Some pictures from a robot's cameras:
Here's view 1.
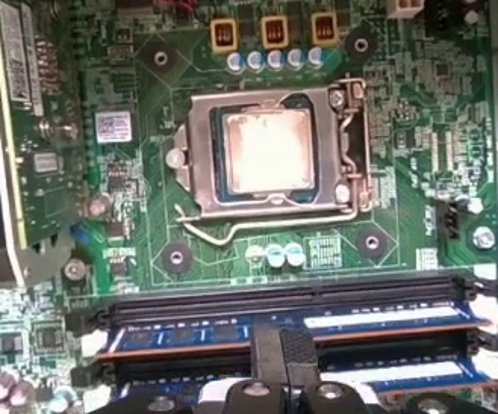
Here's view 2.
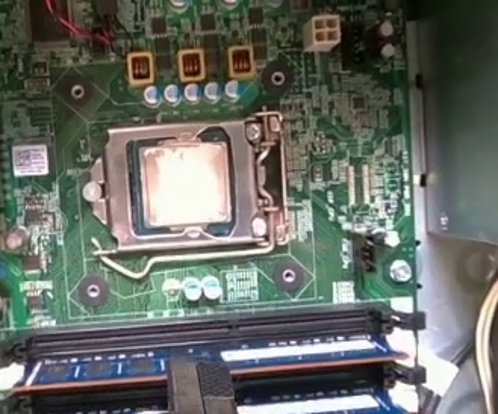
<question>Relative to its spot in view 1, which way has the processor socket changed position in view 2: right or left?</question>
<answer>left</answer>
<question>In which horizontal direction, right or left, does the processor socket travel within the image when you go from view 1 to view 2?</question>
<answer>left</answer>
